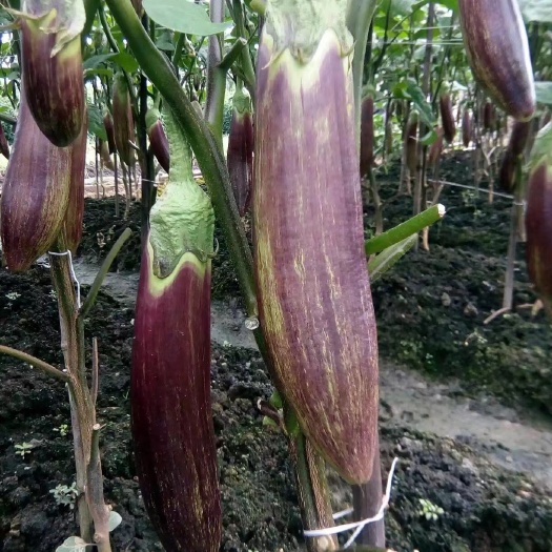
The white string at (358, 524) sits 0.530 m from the camera.
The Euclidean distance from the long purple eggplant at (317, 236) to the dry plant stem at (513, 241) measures 1.005 m.
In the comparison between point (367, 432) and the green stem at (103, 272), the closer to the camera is point (367, 432).
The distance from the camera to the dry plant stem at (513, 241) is 1.352 m.
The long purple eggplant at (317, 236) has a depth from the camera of 0.418 m.
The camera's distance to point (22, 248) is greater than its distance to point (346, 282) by 0.112 m.
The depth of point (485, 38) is 0.470 m.
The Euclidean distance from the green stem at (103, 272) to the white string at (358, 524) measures 0.270 m.
